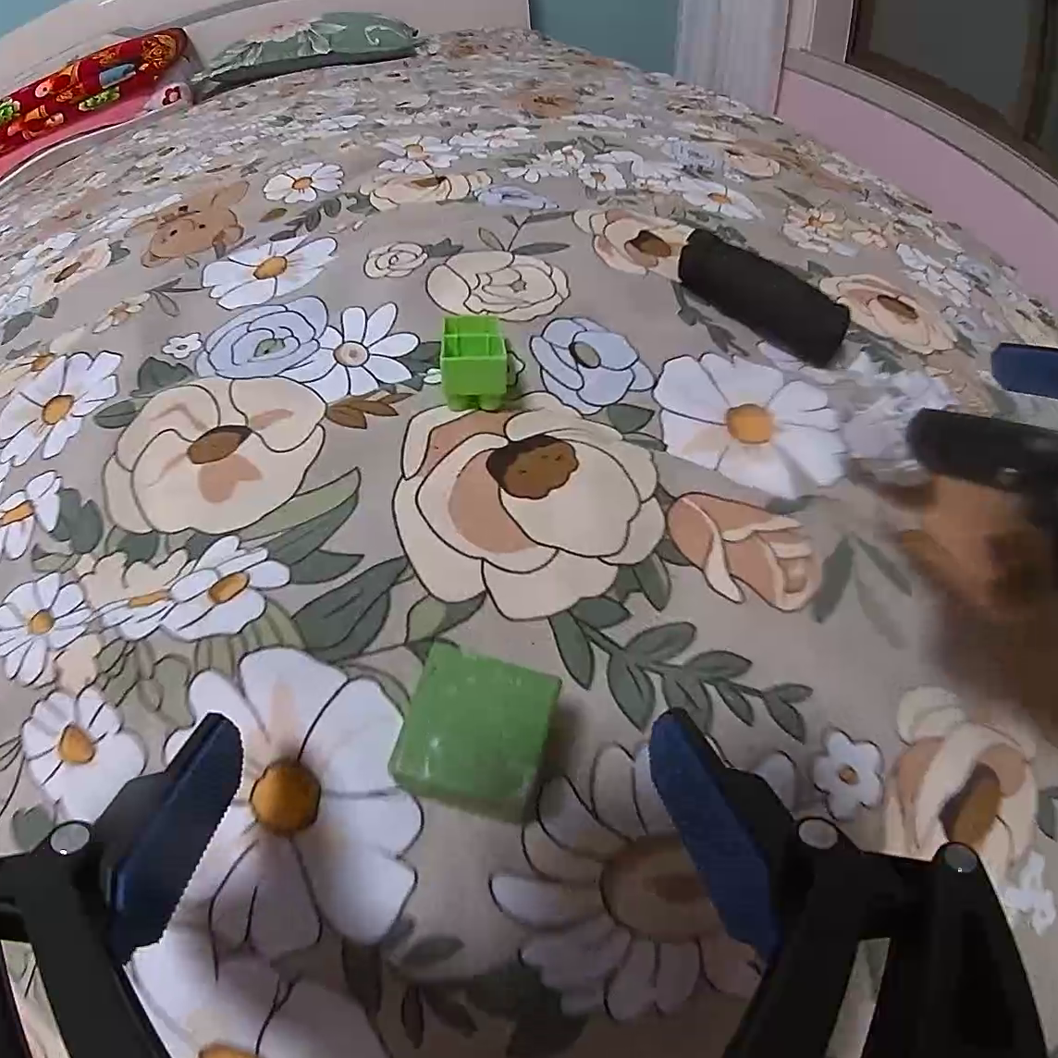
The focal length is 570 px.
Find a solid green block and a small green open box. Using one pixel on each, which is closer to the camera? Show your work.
Solid green block: at (476, 731), depth ≈ 11.0 cm
Small green open box: at (476, 361), depth ≈ 17.6 cm
Comparison: 11.0 < 17.6
Closer to the camera: solid green block
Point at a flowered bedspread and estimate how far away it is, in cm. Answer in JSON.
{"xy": [223, 471], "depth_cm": 18.2}
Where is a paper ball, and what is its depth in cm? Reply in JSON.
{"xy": [884, 425], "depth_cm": 14.8}
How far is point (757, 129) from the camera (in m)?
0.48
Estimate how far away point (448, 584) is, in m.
0.15
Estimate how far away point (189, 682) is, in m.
0.14
